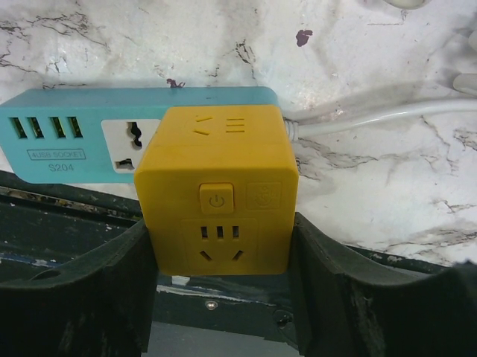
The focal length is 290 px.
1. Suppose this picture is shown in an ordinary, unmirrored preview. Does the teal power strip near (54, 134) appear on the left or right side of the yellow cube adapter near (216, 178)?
Left.
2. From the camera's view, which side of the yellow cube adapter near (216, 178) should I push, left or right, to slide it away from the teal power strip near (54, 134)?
Left.
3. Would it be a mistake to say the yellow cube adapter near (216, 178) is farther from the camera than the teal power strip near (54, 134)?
Yes.
